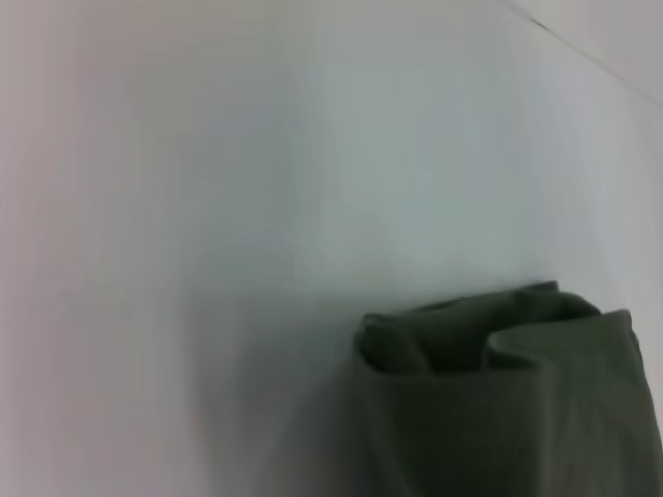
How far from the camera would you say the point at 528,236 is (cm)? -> roughly 37.6 centimeters
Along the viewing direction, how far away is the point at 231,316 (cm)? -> roughly 22.0 centimeters
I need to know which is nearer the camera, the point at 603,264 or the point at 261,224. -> the point at 261,224
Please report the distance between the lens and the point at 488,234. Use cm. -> roughly 34.6 centimeters
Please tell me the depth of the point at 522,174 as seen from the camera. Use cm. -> roughly 39.0 centimeters
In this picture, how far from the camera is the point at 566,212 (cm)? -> roughly 41.7 centimeters
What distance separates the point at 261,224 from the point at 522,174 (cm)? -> roughly 21.2 centimeters
